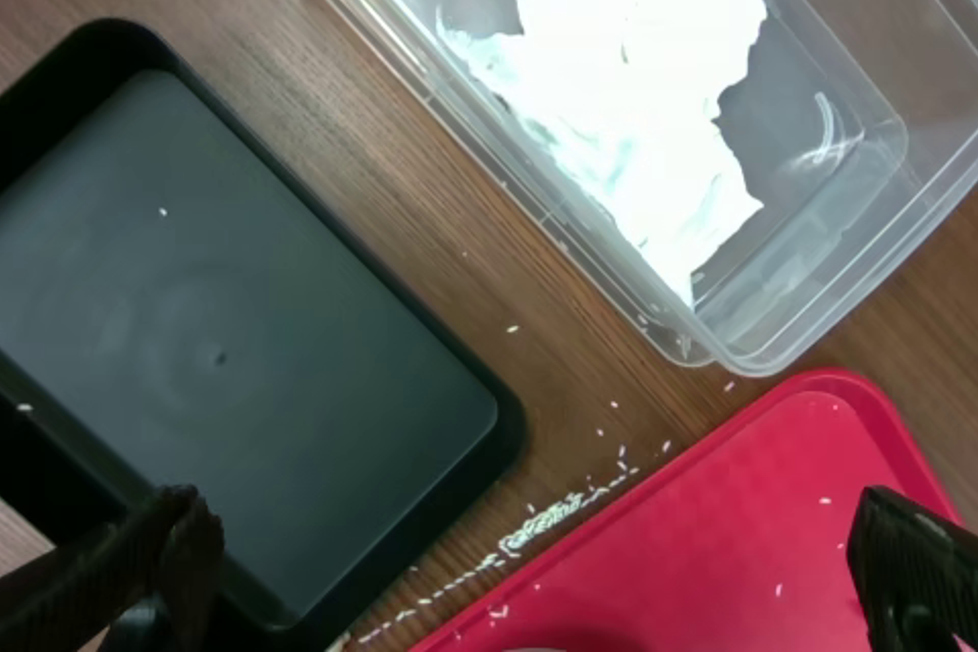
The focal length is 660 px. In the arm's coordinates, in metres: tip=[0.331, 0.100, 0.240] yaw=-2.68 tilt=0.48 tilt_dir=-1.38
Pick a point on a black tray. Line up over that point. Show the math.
Black tray: at (188, 347)
Spot straight below the gripper: (466, 353)
Gap right in the image ≈ -0.136 m
Gap up in the image ≈ 0.004 m
Image right, in the arm's axes = (cos(yaw), sin(yaw)) = (cos(-2.68), sin(-2.68)) = (-0.895, -0.445)
Image up, in the arm's axes = (-sin(yaw), cos(yaw)) = (0.445, -0.895)
Move = gap right × image right + gap up × image up = -0.136 × (-0.895, -0.445) + 0.004 × (0.445, -0.895) = (0.124, 0.057) m
New position = tip + move = (0.331, 0.100) + (0.124, 0.057) = (0.455, 0.157) m
Distance to move = √(0.124² + 0.057²) = 0.136 m
Lined up to begin with (within 0.02 m)? 0.136 ≥ 0.02, so no
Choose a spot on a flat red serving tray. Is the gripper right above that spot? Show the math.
Flat red serving tray: at (758, 530)
Spot straight below the gripper: (466, 353)
Gap right in the image ≈ 0.163 m
Gap up in the image ≈ -0.099 m
Image right, in the arm's axes = (cos(yaw), sin(yaw)) = (cos(-2.68), sin(-2.68)) = (-0.895, -0.445)
Image up, in the arm's axes = (-sin(yaw), cos(yaw)) = (0.445, -0.895)
Move = gap right × image right + gap up × image up = 0.163 × (-0.895, -0.445) + (-0.099) × (0.445, -0.895) = (-0.190, 0.016) m
New position = tip + move = (0.331, 0.100) + (-0.190, 0.016) = (0.141, 0.116) m
Distance to move = √((-0.190)² + 0.016²) = 0.191 m
Lined up (within 0.02 m)? 0.191 ≥ 0.02, so no
